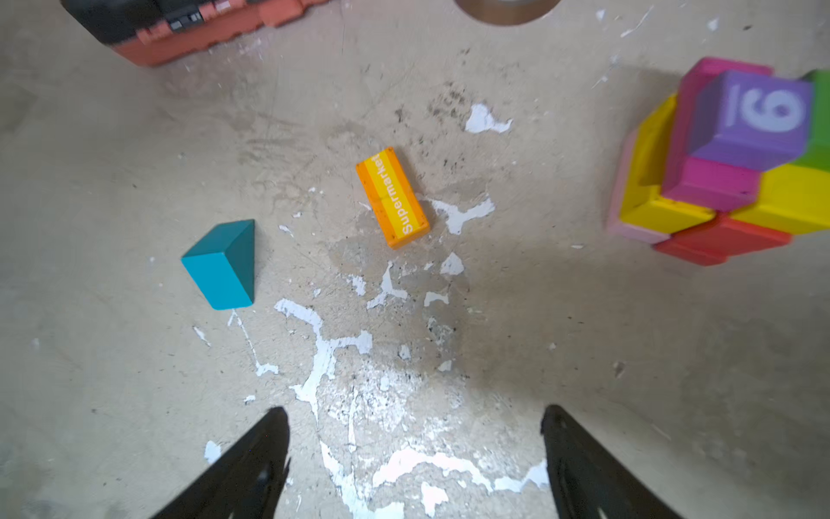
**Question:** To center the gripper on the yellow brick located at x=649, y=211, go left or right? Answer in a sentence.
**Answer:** Relative to my fingers, the yellow brick located at x=649, y=211 is on my right.

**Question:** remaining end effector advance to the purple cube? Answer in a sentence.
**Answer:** Only counting the approach direction, the purple cube is forward of the fingertip plane by 60 mm.

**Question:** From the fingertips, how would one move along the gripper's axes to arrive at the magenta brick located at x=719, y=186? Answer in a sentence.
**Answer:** Expressed in the hand's own frame, the displacement to the magenta brick located at x=719, y=186 is 132 mm to the right, 57 mm up and 61 mm forward.

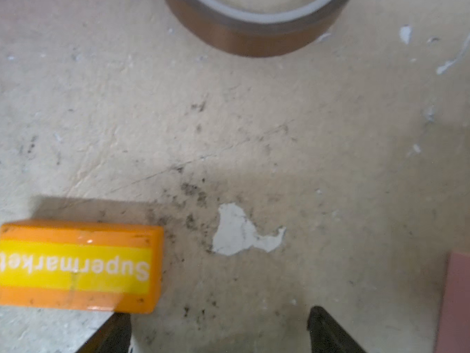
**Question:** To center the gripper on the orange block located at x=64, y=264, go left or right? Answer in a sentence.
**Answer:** Relative to my fingers, the orange block located at x=64, y=264 is on my left.

